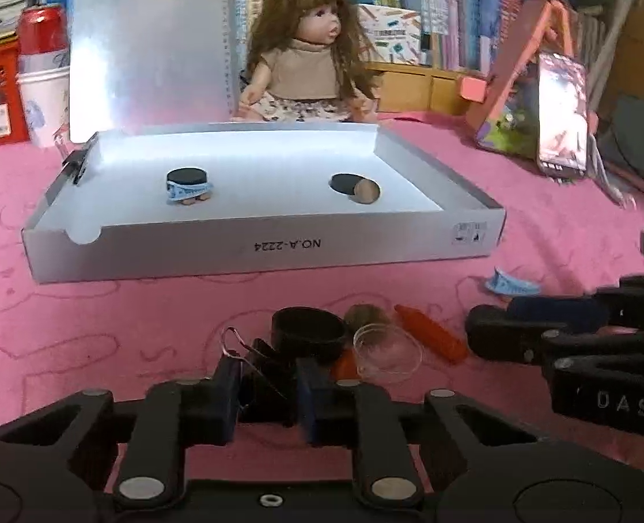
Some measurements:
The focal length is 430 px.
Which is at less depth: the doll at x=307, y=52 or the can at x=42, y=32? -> can
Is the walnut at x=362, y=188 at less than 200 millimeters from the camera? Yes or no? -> No
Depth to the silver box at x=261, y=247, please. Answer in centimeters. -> 23.6
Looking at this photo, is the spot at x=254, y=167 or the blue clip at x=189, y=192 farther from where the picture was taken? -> spot at x=254, y=167
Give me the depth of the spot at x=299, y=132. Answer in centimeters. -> 43.7
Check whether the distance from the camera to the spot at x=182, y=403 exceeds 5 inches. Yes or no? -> No
